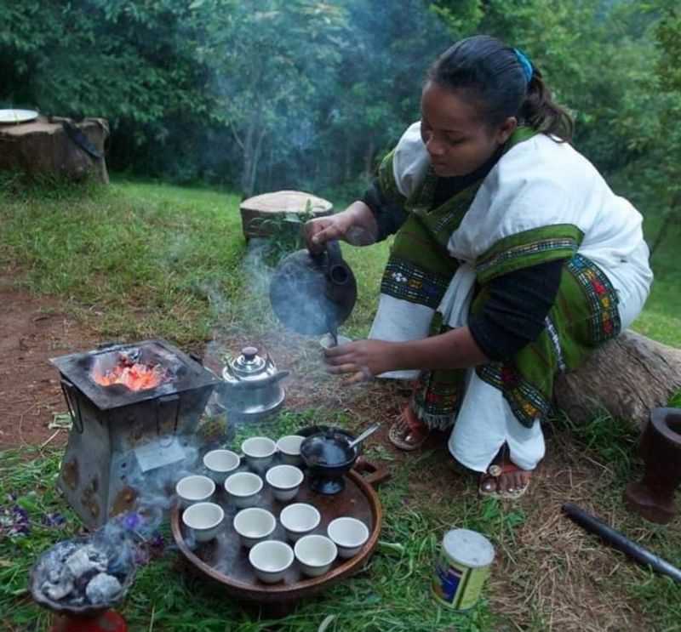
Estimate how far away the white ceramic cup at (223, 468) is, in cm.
226.8
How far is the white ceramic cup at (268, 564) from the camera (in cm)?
187.8
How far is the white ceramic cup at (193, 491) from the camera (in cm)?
212.9
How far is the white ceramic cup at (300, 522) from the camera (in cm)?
205.5
